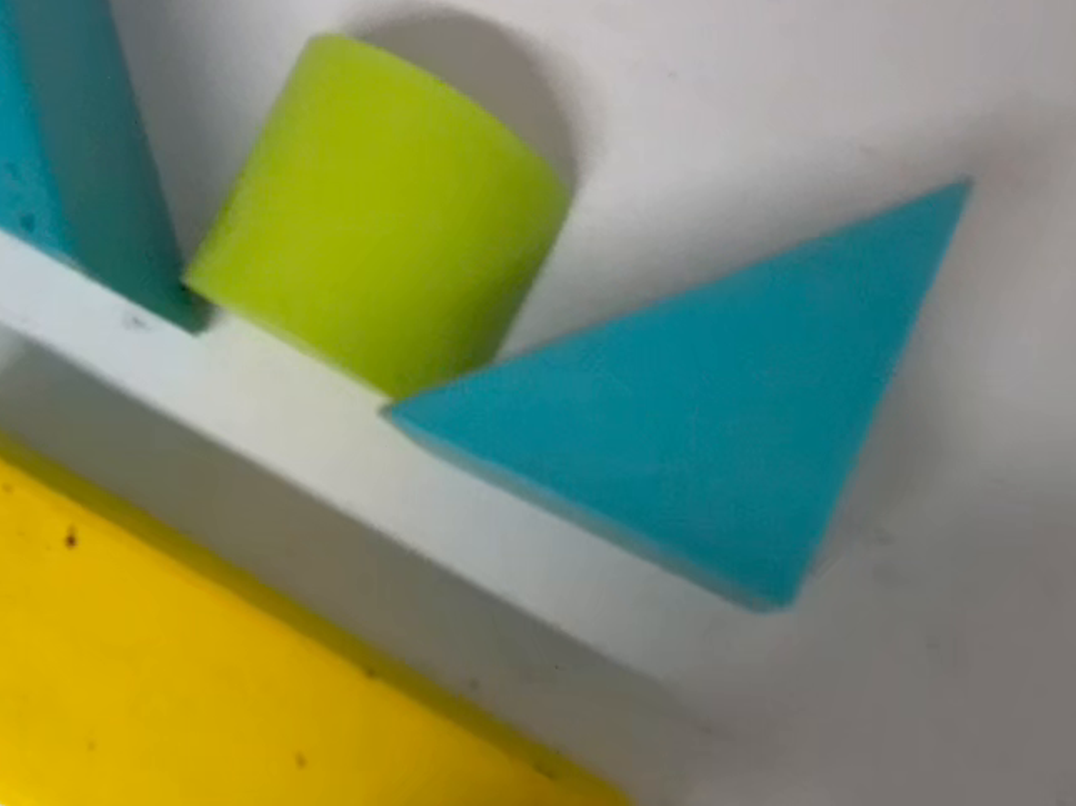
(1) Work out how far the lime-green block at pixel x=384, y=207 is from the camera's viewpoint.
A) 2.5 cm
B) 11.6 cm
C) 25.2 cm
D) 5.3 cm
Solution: B
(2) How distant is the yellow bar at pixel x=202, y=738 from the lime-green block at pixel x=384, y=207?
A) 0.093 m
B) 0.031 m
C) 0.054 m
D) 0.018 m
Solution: C
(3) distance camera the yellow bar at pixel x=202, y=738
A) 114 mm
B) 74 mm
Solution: A
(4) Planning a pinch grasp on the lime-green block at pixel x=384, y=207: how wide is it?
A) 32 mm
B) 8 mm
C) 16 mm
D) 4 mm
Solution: A
